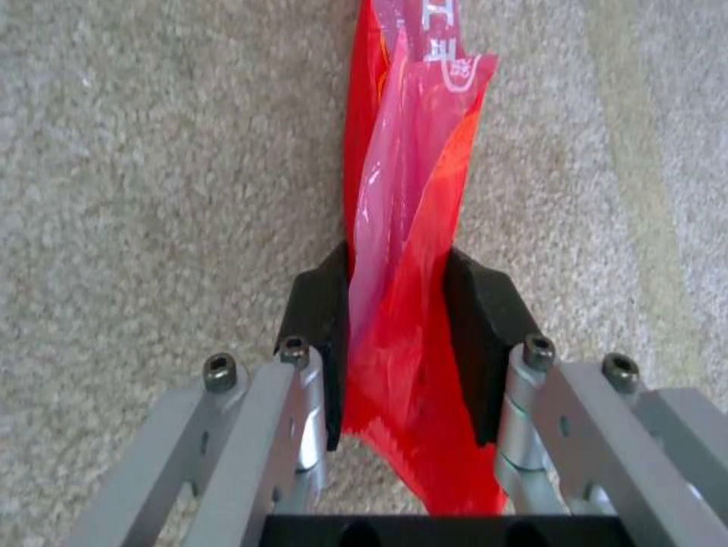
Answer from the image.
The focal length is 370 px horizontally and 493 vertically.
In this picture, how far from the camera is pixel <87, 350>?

104 mm

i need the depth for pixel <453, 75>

124 mm

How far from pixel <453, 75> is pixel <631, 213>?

140 mm

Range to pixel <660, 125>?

217 mm

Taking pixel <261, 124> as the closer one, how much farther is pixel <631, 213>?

73 mm

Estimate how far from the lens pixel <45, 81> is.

104 mm

